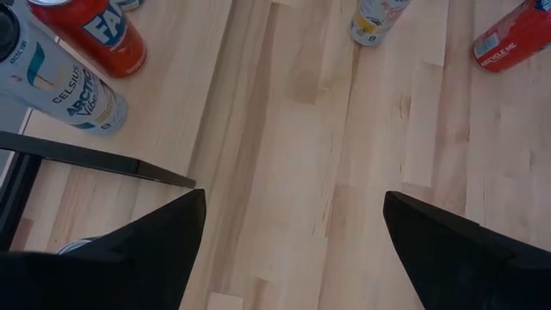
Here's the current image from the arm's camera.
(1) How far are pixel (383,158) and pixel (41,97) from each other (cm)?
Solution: Roughly 37.9 cm.
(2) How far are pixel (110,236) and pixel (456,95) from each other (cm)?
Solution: Roughly 48.0 cm.
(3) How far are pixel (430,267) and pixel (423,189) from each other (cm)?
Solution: Roughly 34.1 cm.
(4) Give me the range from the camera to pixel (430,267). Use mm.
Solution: Roughly 82 mm.
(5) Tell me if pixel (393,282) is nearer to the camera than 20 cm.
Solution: No.
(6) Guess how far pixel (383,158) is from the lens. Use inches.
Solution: Roughly 15.3 in.
